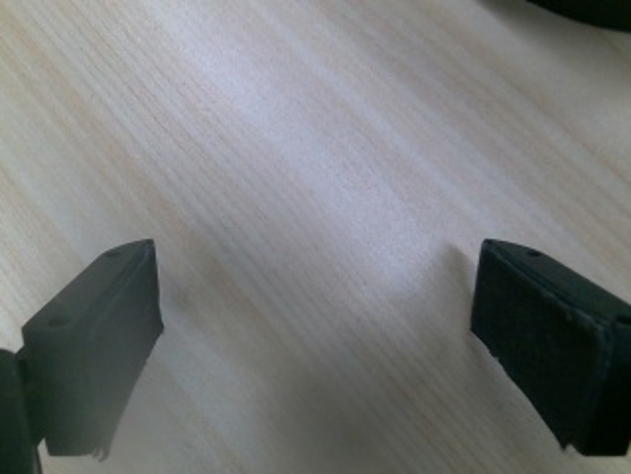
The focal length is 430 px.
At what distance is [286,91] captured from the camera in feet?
0.379

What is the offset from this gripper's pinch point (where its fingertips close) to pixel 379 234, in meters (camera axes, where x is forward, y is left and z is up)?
(0.000, -0.017, 0.007)

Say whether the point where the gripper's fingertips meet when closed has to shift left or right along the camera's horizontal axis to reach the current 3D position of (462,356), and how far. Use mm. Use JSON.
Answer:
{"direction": "right", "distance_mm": 37}

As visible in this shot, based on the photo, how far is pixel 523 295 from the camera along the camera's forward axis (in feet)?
0.257

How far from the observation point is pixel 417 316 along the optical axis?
0.111m

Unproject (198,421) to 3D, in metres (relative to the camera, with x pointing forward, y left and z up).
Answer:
(0.108, 0.030, -0.047)

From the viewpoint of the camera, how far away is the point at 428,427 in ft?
0.358

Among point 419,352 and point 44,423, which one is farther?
point 419,352

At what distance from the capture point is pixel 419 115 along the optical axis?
0.381 feet

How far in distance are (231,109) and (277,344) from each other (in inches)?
2.50

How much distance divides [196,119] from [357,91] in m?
0.044

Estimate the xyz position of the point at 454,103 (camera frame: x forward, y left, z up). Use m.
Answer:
(0.117, -0.037, 0.035)

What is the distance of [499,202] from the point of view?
0.376 ft

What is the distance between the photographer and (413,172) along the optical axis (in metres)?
0.115

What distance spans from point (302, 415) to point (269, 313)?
0.027 metres

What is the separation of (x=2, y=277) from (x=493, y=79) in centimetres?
14.2

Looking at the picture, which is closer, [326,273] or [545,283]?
[545,283]

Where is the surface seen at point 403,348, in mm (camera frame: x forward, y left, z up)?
(110, -22, -28)

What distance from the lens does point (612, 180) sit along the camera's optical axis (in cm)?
11.6

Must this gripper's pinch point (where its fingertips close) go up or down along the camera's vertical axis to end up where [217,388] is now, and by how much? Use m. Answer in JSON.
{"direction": "down", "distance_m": 0.032}

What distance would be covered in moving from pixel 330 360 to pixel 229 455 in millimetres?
35

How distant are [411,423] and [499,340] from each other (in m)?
0.037

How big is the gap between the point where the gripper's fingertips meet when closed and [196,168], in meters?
0.040

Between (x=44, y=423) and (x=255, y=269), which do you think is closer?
(x=44, y=423)

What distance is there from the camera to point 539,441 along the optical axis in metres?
0.110
